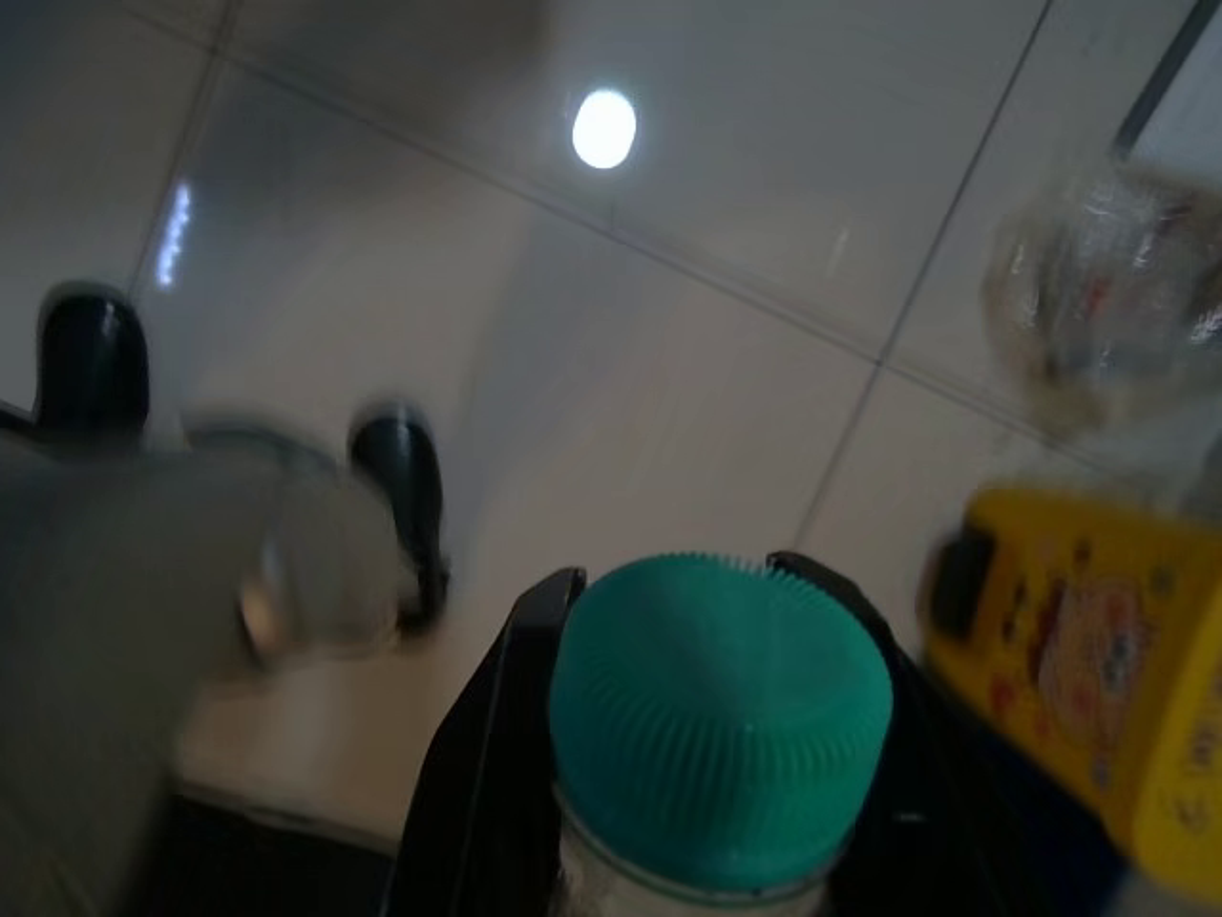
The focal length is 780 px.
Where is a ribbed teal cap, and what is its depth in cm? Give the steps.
Pixel: (722, 692)
Opposite edges: (552, 684), (875, 764)
Size in the image = √((875 - 552)² + (764 - 684)²) = 333 px
Actual size ≈ 2.8 cm
Depth = focal length · actual size / size in the image = 780 · 2.8 / 333 = 6.6 cm
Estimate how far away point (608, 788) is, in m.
0.064
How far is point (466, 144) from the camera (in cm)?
58.4
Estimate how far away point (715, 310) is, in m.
0.623
